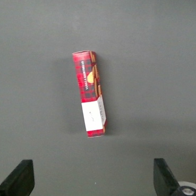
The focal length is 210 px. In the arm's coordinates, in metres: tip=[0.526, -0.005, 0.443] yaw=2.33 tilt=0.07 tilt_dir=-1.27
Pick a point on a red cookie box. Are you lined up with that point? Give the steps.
Red cookie box: at (90, 94)
Going straight down, the gripper lands at: (111, 91)
Error right in the image ≈ -0.048 m
Error up in the image ≈ 0.007 m
Image right, in the arm's axes = (cos(yaw), sin(yaw)) = (cos(2.33), sin(2.33)) = (-0.688, 0.725)
Image up, in the arm's axes = (-sin(yaw), cos(yaw)) = (-0.725, -0.688)
Move = error right × image right + error up × image up = -0.048 × (-0.688, 0.725) + 0.007 × (-0.725, -0.688) = (0.028, -0.040) m
Goal = tip + move = (0.526, -0.005) + (0.028, -0.040) = (0.554, -0.045) m
Length of the move = √(0.028² + (-0.040)²) = 0.049 m
Lined up (within 0.02 m)? 0.049 ≥ 0.02, so no
